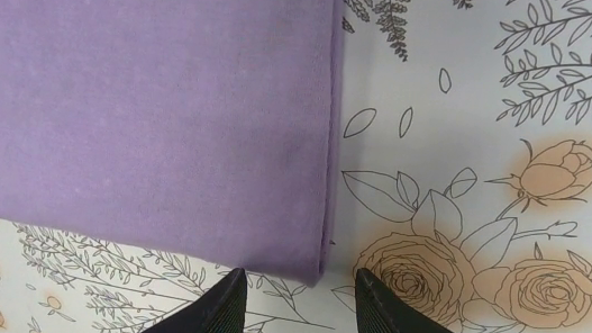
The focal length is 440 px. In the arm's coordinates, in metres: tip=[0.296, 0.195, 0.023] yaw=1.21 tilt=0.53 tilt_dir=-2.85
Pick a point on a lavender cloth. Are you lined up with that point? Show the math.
Lavender cloth: at (142, 93)
Where the gripper would land: (306, 269)
Offset right in the image: about -0.057 m
Offset up in the image: about 0.057 m
Image right, in the arm's axes = (cos(yaw), sin(yaw)) = (cos(1.21), sin(1.21)) = (0.353, 0.936)
Image up, in the arm's axes = (-sin(yaw), cos(yaw)) = (-0.936, 0.353)
Move = offset right * image right + offset up * image up = -0.057 * (0.353, 0.936) + 0.057 * (-0.936, 0.353) = (-0.073, -0.033) m
New position = tip + move = (0.296, 0.195) + (-0.073, -0.033) = (0.223, 0.162) m
Distance to move = sqrt((-0.073)^2 + (-0.033)^2) = 0.080 m
Lined up (within 0.02 m)? 0.080 >= 0.02, so no
